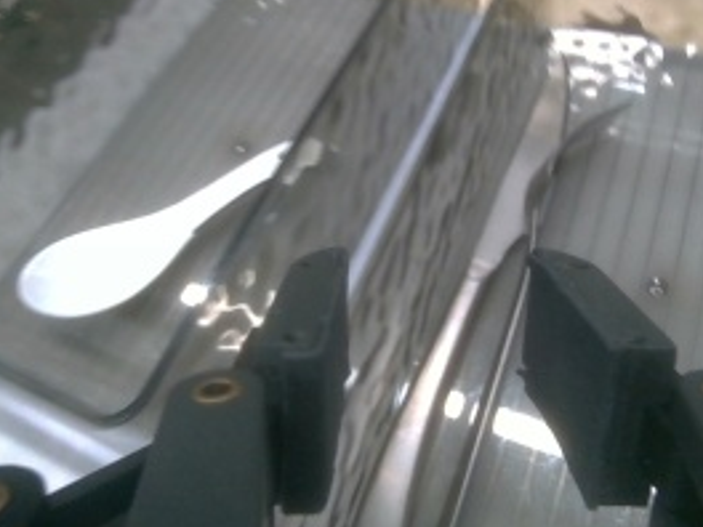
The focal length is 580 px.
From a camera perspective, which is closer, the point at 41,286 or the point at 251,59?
the point at 41,286

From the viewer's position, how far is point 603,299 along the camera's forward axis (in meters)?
0.08

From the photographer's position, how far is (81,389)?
9.23 inches

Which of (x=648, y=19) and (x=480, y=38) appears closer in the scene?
(x=480, y=38)

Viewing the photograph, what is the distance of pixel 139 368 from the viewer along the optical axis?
0.765 feet

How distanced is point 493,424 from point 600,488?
124mm

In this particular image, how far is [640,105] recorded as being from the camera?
0.24 metres

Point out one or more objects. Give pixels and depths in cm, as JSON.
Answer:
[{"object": "shiny metal utensil", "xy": [541, 190], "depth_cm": 23.3}, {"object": "white spoon", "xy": [142, 240], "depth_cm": 24.5}]

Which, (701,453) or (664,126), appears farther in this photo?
(664,126)

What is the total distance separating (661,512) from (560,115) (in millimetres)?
211

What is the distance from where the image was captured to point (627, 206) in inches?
8.78

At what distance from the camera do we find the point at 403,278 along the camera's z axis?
0.17 m

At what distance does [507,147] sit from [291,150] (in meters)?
0.11

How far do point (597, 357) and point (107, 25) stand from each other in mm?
348

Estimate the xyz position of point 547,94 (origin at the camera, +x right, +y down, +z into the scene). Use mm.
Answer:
(88, -76, 255)

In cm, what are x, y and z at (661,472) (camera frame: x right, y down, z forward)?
(3.8, 2.6, 6.9)

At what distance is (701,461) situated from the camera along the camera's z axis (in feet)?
0.19

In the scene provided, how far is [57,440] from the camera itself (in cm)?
22.7
